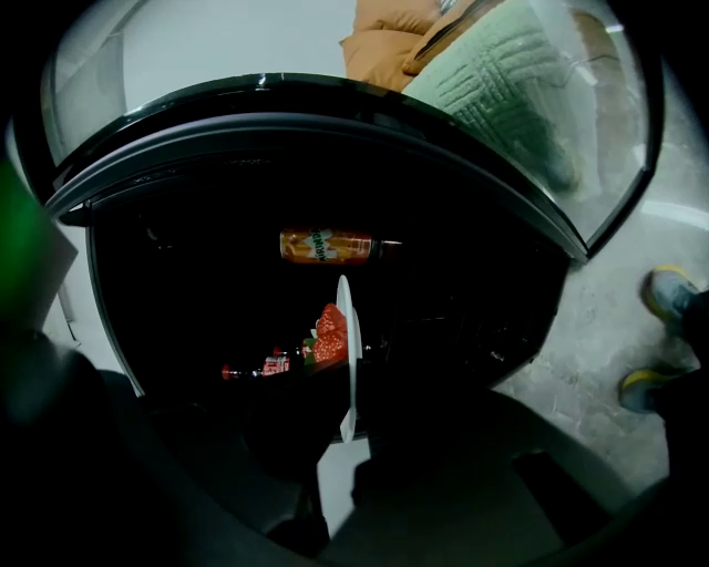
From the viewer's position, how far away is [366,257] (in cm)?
17.4

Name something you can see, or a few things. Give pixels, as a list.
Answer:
- strawberries (325, 329)
- orange can (326, 246)

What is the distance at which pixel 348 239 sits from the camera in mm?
158

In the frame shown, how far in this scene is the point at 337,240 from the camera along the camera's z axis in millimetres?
155
